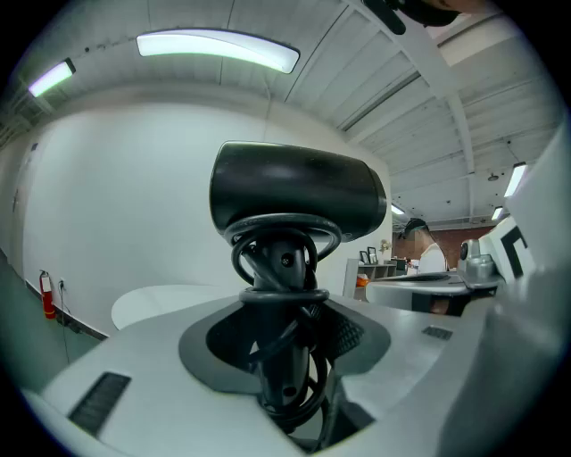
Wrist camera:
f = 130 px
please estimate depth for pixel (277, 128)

104.9 cm

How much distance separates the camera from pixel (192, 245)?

77.9 cm

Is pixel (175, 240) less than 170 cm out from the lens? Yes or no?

yes

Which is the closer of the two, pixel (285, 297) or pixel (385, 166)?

pixel (285, 297)

